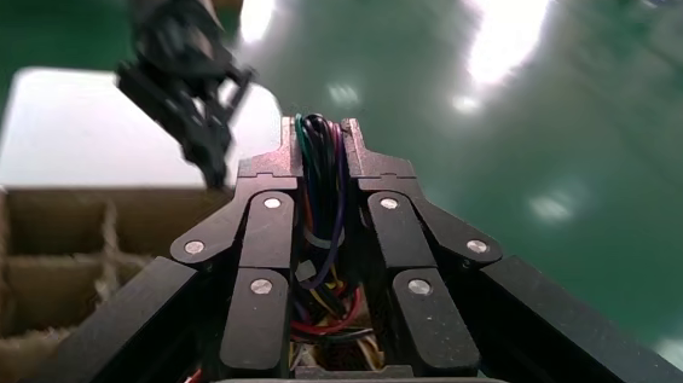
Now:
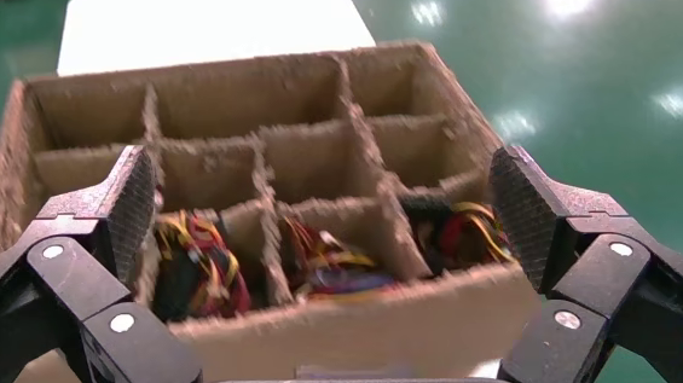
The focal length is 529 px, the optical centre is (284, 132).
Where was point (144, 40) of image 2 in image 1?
[87, 124]
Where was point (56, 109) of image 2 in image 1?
[24, 214]
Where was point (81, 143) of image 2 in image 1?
[42, 244]
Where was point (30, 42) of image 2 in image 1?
out of view
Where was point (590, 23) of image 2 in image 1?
[481, 134]
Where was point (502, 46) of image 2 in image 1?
[406, 146]
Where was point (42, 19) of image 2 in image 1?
out of view
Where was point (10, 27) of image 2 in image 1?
out of view
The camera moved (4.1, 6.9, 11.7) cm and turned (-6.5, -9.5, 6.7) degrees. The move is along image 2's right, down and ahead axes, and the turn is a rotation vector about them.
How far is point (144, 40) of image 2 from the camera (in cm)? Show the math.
In image 1: (87, 124)
Lens distortion: small
Without the rotation = (87, 124) rotated by (6.5, 9.5, -6.7) degrees = (178, 83)
Disparity in y = 83 - 40 = 43 px
Pixels from centre = 83 - 132 = -49 px
Depth = (focal length * move down - pixels from centre * move ahead) / disparity = (529 * 6.9 - (-49) * 11.7) / 43 = (3650.1 - (-573.3)) / 43 = 4223.4 / 43 = 98.2 cm
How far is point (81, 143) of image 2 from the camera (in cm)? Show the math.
In image 1: (42, 244)
Lens distortion: small
Without the rotation = (42, 244) rotated by (6.5, 9.5, -6.7) degrees = (155, 198)
Disparity in x = 155 - 81 = 74 px
Pixels from centre = 155 - 284 = -129 px
Depth = (focal length * move right - pixels from centre * move ahead) / disparity = (529 * 4.1 - (-129) * 11.7) / 74 = (2168.9 - (-1509.3)) / 74 = 3678.2 / 74 = 49.7 cm
